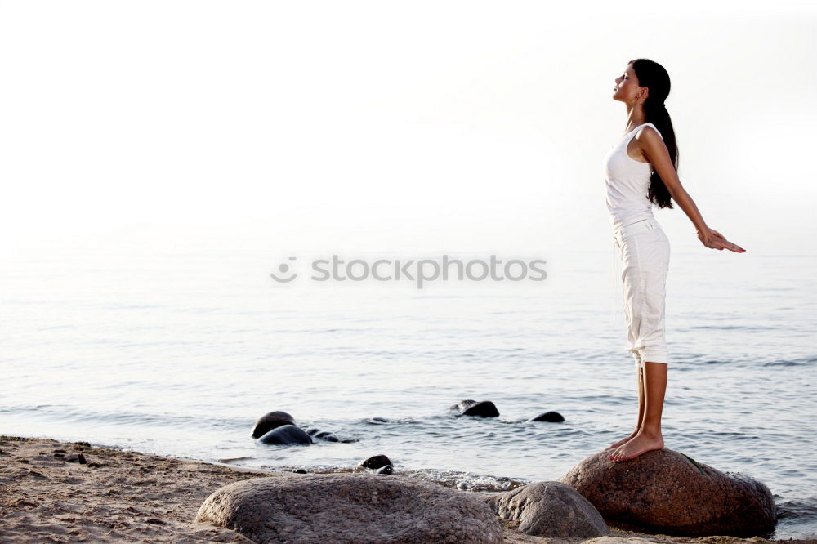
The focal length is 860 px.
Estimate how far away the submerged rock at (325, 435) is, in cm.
907.0
